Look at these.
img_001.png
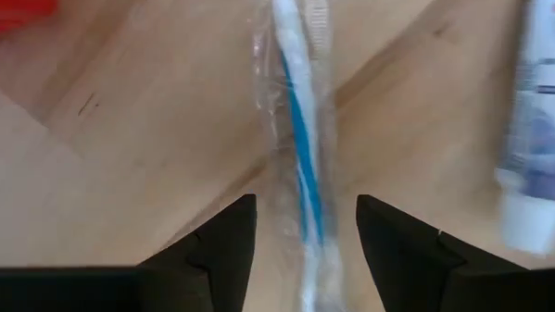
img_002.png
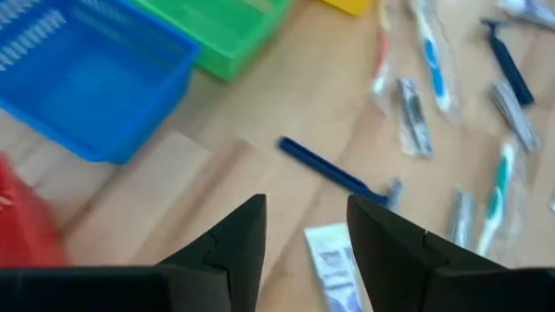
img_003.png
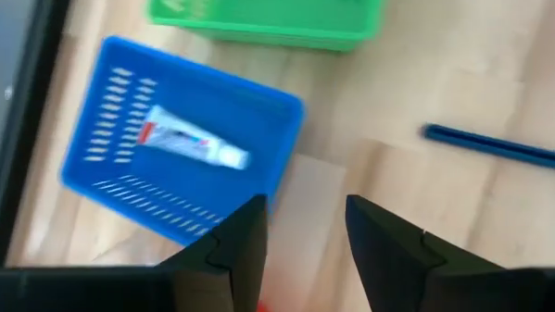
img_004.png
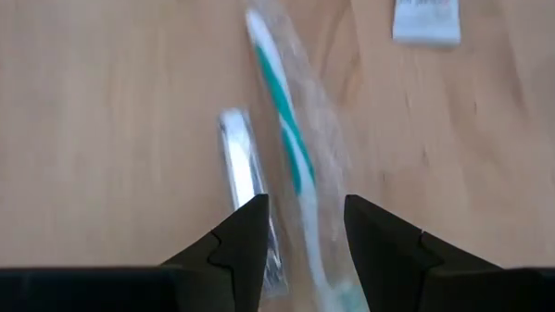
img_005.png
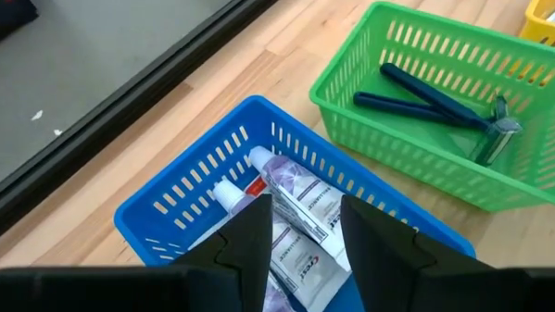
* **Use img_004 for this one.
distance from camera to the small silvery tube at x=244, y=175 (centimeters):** 13.3
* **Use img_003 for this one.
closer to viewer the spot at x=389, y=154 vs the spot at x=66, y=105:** spot at x=389, y=154
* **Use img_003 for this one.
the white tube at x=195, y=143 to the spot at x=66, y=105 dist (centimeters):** 15.3
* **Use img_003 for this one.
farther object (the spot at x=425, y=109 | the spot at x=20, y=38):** spot at x=20, y=38
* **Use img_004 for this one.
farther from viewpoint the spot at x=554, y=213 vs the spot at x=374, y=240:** spot at x=554, y=213
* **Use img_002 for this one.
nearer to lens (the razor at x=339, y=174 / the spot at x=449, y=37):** razor at x=339, y=174
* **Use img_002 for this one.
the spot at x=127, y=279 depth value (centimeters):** 3.5
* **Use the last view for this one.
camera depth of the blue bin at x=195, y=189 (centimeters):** 19.3
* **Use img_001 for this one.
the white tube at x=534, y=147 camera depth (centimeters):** 9.5
